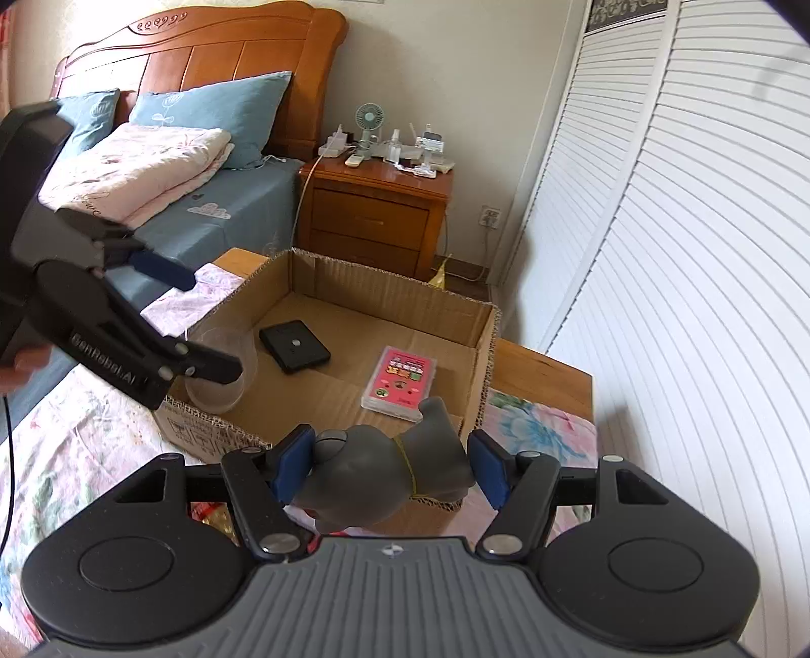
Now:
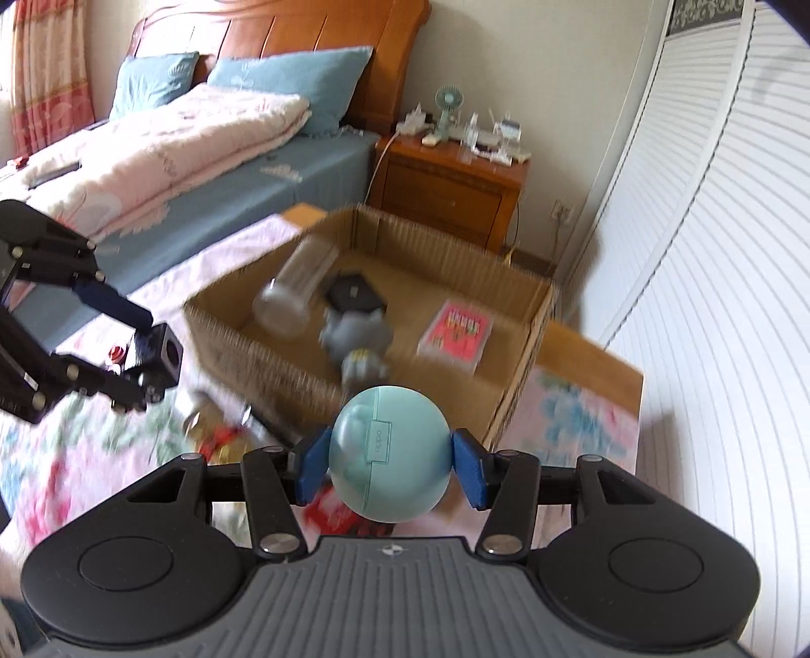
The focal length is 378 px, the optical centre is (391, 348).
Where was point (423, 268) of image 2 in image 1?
[364, 304]
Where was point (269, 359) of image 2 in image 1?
[231, 432]
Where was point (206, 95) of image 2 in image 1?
[129, 136]
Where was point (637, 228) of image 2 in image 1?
[567, 226]
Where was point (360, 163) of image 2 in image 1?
[285, 192]
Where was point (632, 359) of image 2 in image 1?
[578, 359]
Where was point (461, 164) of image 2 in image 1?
[386, 182]
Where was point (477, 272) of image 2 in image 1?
[417, 303]
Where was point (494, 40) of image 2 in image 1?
[412, 53]
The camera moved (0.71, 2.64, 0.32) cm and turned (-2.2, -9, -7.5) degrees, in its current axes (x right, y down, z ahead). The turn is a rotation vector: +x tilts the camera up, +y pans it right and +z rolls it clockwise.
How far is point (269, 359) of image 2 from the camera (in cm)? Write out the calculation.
Same point in image 1: (231, 432)
Lens distortion: too large to triangulate
Depth: about 23.8 cm
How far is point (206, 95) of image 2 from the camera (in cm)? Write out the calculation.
Same point in image 1: (129, 136)
Lens distortion: too large to triangulate
Depth: about 97.3 cm
